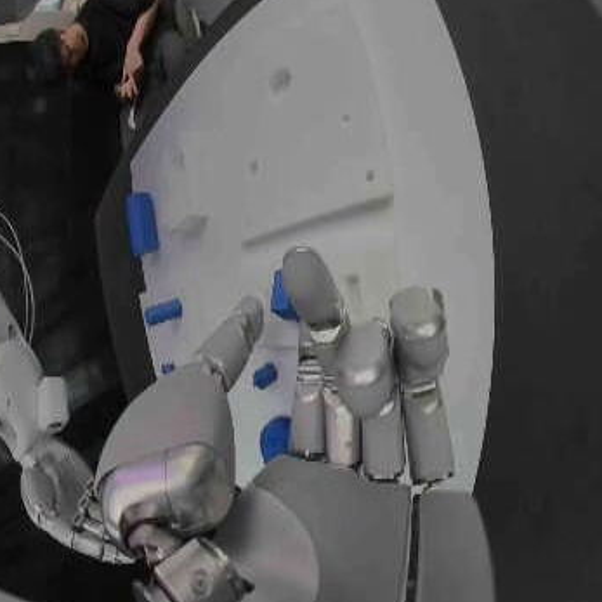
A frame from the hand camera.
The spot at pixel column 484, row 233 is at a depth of 99 millimeters.
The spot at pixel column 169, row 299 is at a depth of 238 millimeters.
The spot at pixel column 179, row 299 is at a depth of 224 millimeters.
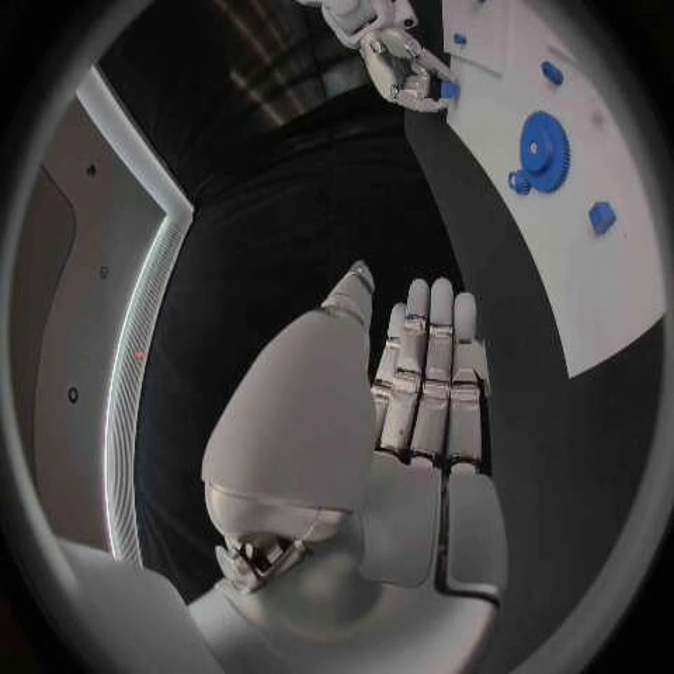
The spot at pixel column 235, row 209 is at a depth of 1067 millimeters.
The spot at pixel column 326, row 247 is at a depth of 760 millimeters.
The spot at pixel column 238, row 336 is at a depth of 733 millimeters.
